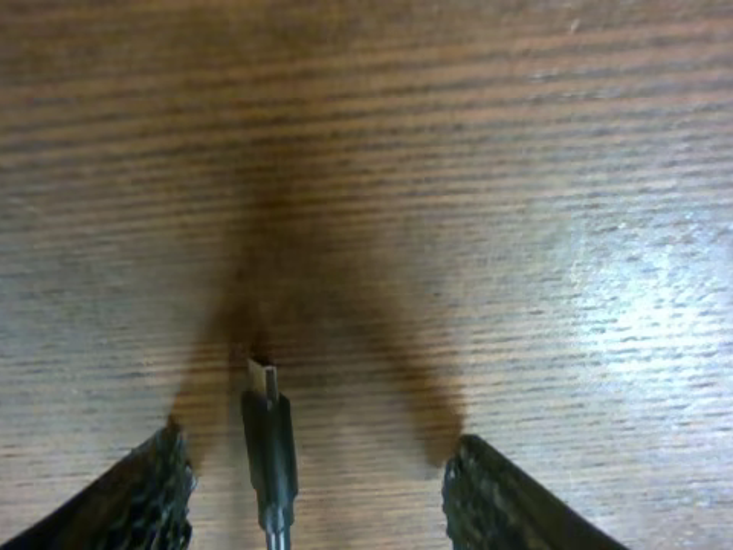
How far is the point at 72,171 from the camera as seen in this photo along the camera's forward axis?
0.071 metres

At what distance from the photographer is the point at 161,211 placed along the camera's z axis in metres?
0.075

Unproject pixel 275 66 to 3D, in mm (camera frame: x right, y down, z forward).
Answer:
(-13, -29, 68)

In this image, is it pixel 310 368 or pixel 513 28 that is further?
pixel 310 368

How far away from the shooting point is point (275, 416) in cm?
8.9

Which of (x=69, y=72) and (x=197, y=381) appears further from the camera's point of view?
(x=197, y=381)

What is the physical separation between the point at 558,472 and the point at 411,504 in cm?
3.1

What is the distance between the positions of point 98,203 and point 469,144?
0.189ft

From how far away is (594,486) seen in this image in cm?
10.9

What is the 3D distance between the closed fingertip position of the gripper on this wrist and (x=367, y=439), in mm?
10

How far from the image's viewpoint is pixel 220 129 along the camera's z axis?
71mm

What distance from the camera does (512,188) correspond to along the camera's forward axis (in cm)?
7.9

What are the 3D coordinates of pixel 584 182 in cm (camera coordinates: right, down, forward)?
(3.4, -1.4, 8.0)

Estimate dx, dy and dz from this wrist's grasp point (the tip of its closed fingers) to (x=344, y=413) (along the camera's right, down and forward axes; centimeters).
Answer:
(0.4, -0.8, 0.0)

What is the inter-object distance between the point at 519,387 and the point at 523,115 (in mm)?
50

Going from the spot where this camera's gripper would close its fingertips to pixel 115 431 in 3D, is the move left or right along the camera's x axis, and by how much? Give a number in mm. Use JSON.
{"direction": "left", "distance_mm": 40}

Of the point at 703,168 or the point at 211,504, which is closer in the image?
the point at 703,168

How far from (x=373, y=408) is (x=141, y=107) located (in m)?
0.066

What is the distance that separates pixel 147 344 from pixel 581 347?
7.8 centimetres

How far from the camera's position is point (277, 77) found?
0.069m

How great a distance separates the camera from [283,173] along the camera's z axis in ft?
0.244

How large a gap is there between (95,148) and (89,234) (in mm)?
14

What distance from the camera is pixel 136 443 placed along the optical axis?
0.094 meters

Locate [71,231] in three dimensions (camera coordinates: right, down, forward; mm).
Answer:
(-47, -7, 75)
